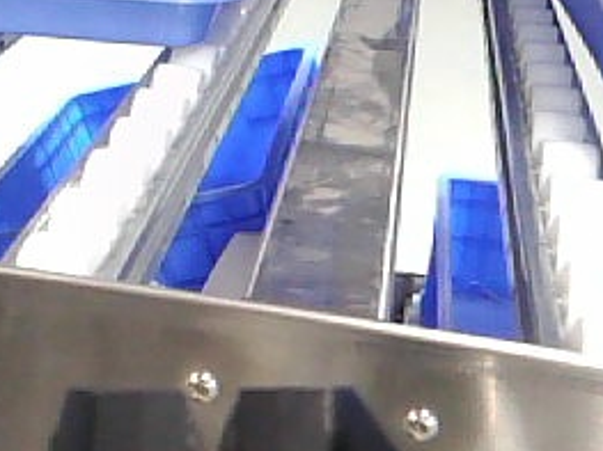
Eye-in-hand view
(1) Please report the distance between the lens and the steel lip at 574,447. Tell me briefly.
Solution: Measured from the camera, the steel lip at 574,447 is 28.7 centimeters away.
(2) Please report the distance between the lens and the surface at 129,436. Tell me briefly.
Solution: Measured from the camera, the surface at 129,436 is 10.0 centimeters away.
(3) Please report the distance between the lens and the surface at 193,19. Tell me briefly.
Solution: Measured from the camera, the surface at 193,19 is 50.6 centimeters away.
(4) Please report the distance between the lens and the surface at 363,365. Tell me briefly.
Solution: Measured from the camera, the surface at 363,365 is 28.7 centimeters away.
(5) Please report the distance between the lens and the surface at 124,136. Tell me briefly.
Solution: Measured from the camera, the surface at 124,136 is 43.7 centimeters away.
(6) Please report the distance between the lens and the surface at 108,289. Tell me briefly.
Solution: Measured from the camera, the surface at 108,289 is 29.0 centimeters away.
